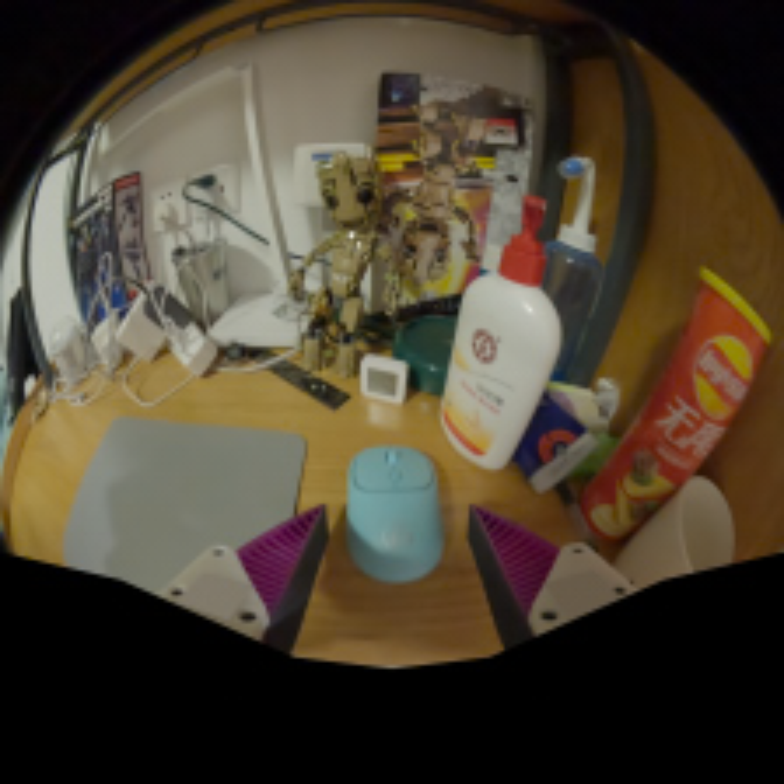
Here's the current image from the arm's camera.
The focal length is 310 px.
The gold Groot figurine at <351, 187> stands 0.217 m high.
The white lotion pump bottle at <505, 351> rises 0.189 m from the table.
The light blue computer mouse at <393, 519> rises 0.025 m from the table.
